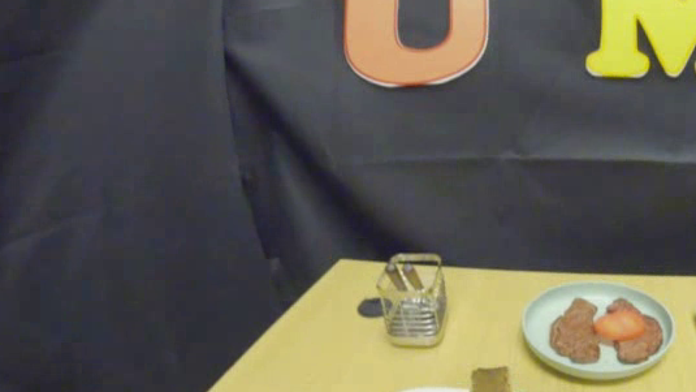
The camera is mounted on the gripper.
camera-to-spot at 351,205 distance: 84.5 centimetres.
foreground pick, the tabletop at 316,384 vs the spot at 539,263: The tabletop at 316,384.
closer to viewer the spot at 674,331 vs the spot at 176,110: The spot at 674,331.
